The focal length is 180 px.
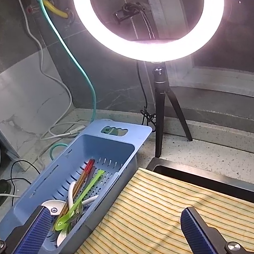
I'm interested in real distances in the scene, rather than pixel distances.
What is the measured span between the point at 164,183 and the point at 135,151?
84 mm

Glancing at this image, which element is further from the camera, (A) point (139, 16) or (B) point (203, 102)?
(B) point (203, 102)

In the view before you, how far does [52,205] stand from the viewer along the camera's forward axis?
1.154ft

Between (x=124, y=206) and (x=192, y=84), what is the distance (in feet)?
1.281

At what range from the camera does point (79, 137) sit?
0.448m

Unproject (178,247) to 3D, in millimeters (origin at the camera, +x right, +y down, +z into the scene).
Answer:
(81, 175, 220)

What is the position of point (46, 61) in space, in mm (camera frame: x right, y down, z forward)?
(-275, -240, 570)

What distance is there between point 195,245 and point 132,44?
32.0 centimetres

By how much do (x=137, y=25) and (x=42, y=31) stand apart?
35.2cm

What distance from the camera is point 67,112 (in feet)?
2.211

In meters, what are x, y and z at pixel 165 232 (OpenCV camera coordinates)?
(0.064, 0.162, 0.245)

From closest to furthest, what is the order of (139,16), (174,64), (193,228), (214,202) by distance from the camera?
(193,228)
(214,202)
(139,16)
(174,64)

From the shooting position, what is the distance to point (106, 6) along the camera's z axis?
0.325 m

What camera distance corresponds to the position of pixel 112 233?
0.265 meters

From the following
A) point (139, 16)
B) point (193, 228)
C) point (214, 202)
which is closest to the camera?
point (193, 228)

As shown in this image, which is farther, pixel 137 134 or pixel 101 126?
pixel 101 126

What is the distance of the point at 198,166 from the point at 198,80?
0.253 meters

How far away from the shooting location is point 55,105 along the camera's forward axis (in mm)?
629

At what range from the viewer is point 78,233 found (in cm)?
25.4

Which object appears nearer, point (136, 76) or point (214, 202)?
point (214, 202)

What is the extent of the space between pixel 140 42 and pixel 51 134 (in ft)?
1.525

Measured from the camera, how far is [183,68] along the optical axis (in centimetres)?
50.0

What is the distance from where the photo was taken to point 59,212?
327 mm
